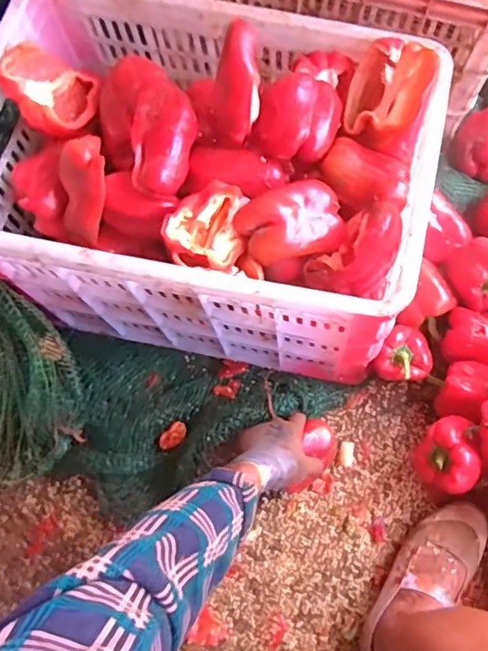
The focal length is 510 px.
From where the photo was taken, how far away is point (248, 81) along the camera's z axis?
567 mm

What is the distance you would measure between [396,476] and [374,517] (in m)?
0.066

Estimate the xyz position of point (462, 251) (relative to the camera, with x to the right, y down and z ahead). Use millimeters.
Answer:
(317, -105, 712)

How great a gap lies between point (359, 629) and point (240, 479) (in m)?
0.307

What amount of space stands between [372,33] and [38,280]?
500mm

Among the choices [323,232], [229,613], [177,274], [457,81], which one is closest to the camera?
[177,274]

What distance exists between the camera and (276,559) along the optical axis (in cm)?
67.7

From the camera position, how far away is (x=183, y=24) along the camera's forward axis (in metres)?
0.671

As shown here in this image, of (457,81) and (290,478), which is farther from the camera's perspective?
(457,81)

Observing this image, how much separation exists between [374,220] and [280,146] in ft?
0.500

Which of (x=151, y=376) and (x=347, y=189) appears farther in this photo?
(x=151, y=376)

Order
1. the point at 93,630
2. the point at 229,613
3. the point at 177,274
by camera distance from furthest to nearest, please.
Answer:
the point at 229,613
the point at 177,274
the point at 93,630

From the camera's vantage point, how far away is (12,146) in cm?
69.0

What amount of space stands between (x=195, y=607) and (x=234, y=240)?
14.46 inches

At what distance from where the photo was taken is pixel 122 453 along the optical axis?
721 mm

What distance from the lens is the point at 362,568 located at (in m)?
0.659

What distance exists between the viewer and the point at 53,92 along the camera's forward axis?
0.672 m

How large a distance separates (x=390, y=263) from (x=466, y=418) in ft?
0.774

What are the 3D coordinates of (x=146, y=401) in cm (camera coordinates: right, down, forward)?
(-13.5, 11.3, 76.2)

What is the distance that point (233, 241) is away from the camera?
0.586 m

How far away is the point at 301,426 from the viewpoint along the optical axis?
66.4 cm

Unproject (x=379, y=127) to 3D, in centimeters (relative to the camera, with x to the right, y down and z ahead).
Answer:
(16.7, -23.7, 61.8)

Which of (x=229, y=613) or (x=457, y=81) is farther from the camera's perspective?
(x=457, y=81)
